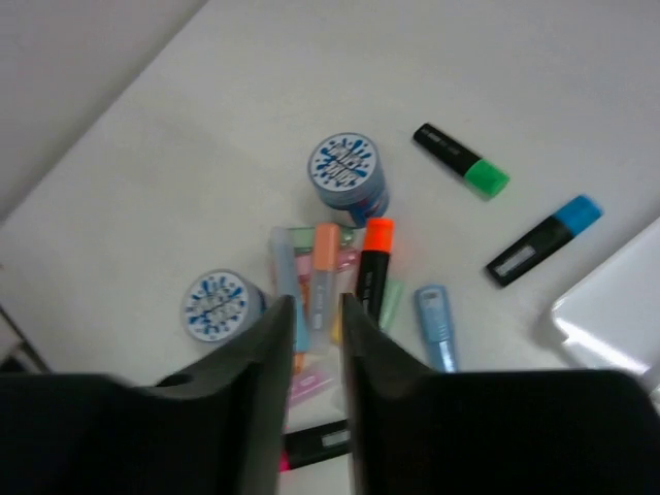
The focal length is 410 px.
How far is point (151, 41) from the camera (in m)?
0.587
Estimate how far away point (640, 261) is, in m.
0.324
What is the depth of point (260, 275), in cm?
40.7
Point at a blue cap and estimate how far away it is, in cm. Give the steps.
Pixel: (581, 211)
Endpoints: (565, 225), (593, 201)
Size in the image = √((593 − 565)² + (225 − 201)²) = 37 px
True size ≈ 3.2 cm
Distance = focal length × true size / size in the image = 410 × 3.2 / 37 = 35.5 cm
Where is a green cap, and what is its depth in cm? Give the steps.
Pixel: (485, 175)
Endpoints: (471, 167), (501, 189)
Size in the image = √((501 − 471)² + (189 − 167)²) = 37 px
True size ≈ 3.4 cm
Distance = focal length × true size / size in the image = 410 × 3.4 / 37 = 37.7 cm
